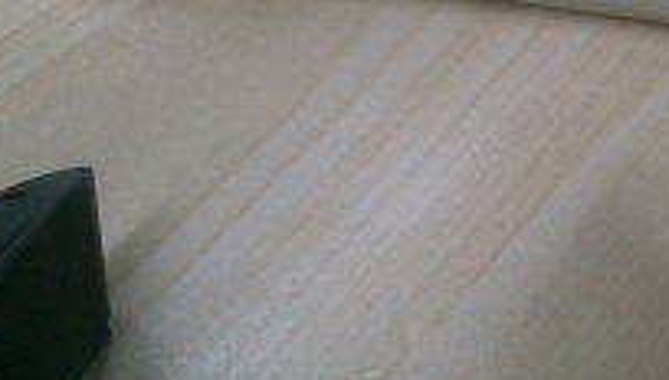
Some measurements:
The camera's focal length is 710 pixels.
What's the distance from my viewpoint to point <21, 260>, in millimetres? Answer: about 72 mm
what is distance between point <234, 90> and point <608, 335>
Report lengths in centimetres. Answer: about 6.9 cm
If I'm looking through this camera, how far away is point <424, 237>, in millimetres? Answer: about 108 mm
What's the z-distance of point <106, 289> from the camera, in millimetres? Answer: about 101 mm
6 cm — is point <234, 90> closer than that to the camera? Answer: no
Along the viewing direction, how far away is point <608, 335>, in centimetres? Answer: about 10.2 cm
